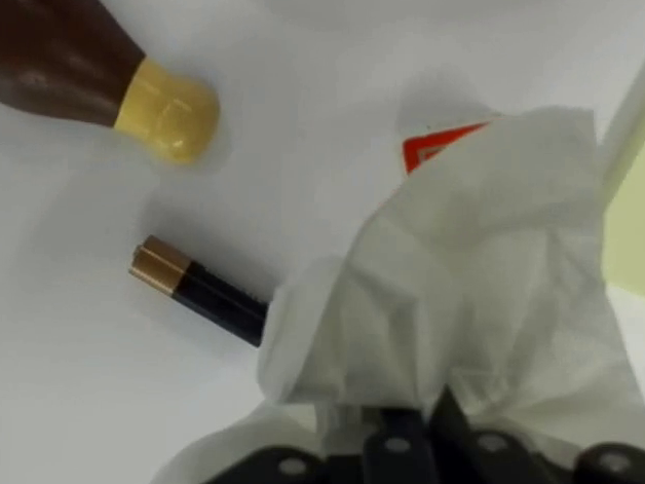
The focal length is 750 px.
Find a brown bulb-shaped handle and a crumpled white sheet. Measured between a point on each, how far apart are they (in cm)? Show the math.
Brown bulb-shaped handle: pixel (44, 36), depth ~ 20.6 cm
Crumpled white sheet: pixel (491, 289), depth ~ 14.9 cm
Offset in the image plane ~ 12.7 cm
Depth offset = 20.6 - 14.9 = 5.7 cm
Total distance = sqrt(offset in the image plane**2 + depth offset**2) = sqrt(12.7**2 + 5.7**2) = 13.9 cm
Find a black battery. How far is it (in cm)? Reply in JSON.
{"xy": [215, 293], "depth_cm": 23.3}
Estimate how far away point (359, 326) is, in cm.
15.0
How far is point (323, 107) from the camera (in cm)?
22.3
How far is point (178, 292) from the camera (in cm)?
23.3
